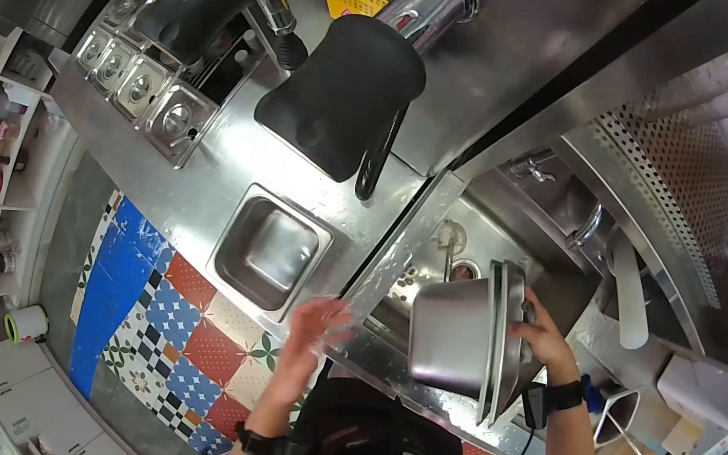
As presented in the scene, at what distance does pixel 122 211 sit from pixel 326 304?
1809mm

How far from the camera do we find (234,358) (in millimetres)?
1444

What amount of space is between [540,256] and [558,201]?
264 mm

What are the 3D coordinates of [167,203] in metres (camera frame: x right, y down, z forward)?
(-0.425, -0.055, 0.587)

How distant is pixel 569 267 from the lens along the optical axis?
74.0 cm

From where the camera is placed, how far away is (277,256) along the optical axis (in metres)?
0.570

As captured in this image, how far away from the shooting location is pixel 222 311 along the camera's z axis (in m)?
1.443

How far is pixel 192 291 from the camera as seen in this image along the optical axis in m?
1.442

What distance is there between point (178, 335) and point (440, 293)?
1.684 metres

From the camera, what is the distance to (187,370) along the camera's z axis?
4.815ft

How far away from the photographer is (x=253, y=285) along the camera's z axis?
0.539 metres

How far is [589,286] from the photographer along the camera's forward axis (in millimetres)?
722

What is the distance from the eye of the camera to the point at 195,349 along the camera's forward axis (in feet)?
4.780

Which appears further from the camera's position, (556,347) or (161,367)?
(161,367)

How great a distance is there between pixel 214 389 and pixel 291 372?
5.159ft

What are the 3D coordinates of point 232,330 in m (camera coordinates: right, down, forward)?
(-0.667, 0.517, 1.438)

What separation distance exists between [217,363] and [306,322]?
1.460 meters

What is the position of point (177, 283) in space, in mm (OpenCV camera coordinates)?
(-991, 291, 1450)

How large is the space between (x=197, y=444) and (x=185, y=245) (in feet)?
5.909
